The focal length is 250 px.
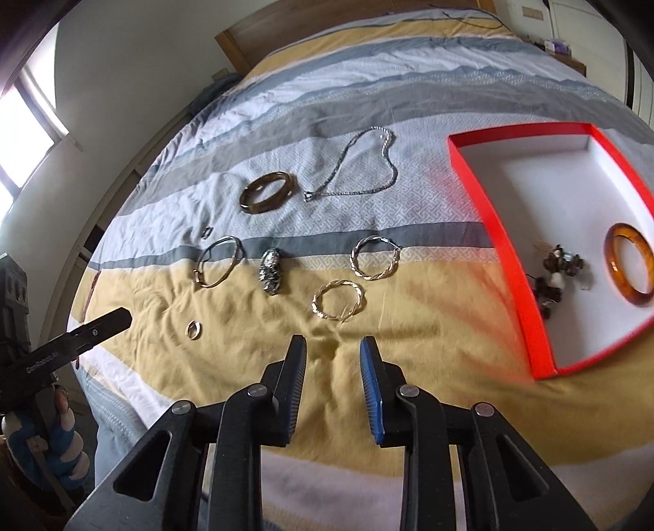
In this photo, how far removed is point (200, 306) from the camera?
0.24m

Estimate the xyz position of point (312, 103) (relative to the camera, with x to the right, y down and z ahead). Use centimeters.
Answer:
(-4.2, -35.4, 41.9)

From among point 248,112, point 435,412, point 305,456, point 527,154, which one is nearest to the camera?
point 435,412

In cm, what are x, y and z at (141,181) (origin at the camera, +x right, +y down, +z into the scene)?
(-74.4, -37.7, 71.2)

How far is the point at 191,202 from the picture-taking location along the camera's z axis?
39.0cm

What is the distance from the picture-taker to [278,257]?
234 millimetres

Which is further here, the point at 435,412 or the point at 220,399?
the point at 220,399

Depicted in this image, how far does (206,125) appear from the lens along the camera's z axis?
32.26 inches

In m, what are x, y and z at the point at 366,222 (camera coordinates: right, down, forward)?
(0.030, -0.050, 0.219)

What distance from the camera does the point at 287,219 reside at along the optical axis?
25.6 cm

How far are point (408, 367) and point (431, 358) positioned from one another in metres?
0.02

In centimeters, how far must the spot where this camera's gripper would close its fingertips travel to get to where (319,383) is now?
4.8

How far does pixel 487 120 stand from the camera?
0.22 m

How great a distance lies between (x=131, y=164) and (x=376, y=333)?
179.2 cm

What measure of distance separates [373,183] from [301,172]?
0.10 meters

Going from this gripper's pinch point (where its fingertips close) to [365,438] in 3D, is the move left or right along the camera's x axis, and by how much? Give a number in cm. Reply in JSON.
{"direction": "right", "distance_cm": 1.9}

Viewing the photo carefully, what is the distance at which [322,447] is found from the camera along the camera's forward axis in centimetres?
14.0

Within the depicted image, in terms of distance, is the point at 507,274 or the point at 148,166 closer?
the point at 507,274

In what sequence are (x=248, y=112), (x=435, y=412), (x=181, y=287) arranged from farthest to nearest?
(x=248, y=112), (x=181, y=287), (x=435, y=412)

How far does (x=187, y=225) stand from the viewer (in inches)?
13.80

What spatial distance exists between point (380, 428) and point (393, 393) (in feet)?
0.05

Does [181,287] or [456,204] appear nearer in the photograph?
[456,204]

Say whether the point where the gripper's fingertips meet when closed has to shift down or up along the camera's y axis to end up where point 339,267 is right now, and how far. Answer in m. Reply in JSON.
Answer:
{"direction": "up", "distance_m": 0.045}

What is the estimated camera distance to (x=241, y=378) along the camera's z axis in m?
0.18

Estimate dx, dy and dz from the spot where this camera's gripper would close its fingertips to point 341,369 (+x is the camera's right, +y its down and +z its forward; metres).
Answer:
(0.005, 0.025, 0.032)

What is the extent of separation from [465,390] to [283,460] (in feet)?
0.42

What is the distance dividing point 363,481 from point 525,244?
19.8 cm
